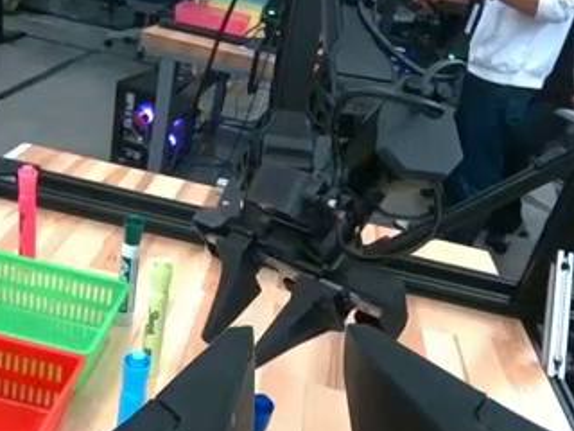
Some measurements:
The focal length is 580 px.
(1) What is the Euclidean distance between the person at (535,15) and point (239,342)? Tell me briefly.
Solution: They're about 2057 millimetres apart.
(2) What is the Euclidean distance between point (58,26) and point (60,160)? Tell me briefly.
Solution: They're about 4525 millimetres apart.
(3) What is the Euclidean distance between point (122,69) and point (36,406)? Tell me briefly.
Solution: They're about 4309 millimetres apart.
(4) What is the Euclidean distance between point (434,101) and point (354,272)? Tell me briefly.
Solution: They're about 134 millimetres apart.
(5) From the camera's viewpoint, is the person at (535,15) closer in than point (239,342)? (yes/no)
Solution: No.
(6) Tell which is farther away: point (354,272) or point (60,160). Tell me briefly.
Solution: Probably point (60,160).
